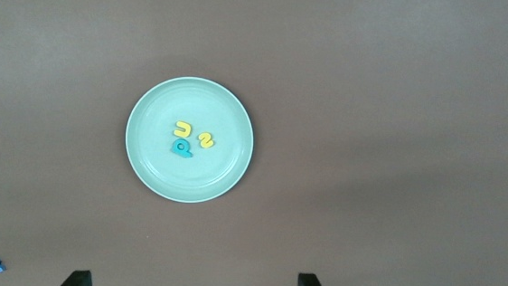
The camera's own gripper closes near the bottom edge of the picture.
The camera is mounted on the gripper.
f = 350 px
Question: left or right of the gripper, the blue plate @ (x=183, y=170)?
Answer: Left

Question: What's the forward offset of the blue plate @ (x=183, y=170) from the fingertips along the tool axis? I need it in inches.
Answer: Around 16.2 in

